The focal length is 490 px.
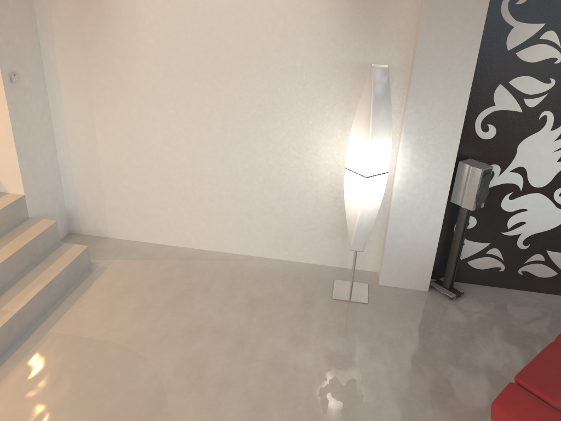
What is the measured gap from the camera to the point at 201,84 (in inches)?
150

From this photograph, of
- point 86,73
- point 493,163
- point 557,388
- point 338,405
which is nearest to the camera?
point 557,388

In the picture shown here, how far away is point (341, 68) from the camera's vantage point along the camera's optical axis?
357 cm

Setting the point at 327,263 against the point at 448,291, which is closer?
the point at 448,291

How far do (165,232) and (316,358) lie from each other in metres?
1.93

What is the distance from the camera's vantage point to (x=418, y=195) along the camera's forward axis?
3668 mm

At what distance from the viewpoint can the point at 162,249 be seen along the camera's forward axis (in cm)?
441

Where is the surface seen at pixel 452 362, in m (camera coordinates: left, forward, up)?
(-1.15, 3.25, -1.02)

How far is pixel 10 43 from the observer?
356cm

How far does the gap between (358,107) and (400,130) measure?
1.74 ft

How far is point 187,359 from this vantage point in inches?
124

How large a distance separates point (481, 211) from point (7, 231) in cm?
371

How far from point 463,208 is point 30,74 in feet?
11.5

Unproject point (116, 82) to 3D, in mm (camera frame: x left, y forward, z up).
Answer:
(1317, 3912, 1030)

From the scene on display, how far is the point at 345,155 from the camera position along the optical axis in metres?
3.84

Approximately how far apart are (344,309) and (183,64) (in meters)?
2.25

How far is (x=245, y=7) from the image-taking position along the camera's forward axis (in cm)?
351

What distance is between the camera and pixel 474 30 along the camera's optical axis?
3.15 metres

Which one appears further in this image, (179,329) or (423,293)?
(423,293)

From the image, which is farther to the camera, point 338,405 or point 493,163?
point 493,163

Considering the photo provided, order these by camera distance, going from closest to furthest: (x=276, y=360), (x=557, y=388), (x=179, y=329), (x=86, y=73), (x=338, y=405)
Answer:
(x=557, y=388)
(x=338, y=405)
(x=276, y=360)
(x=179, y=329)
(x=86, y=73)

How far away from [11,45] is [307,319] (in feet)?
9.73

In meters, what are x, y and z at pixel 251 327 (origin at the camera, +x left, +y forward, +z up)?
(0.21, 3.48, -0.84)
